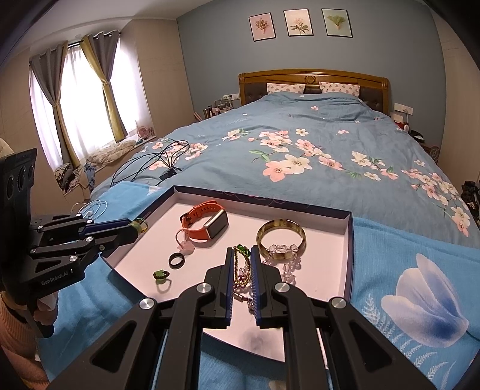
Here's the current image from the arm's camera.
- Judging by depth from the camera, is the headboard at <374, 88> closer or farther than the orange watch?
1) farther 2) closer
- 1)
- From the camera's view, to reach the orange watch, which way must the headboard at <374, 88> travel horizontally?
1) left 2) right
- 1)
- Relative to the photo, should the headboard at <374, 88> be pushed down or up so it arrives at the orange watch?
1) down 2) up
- 1)
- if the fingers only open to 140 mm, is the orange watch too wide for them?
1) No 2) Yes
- 1)
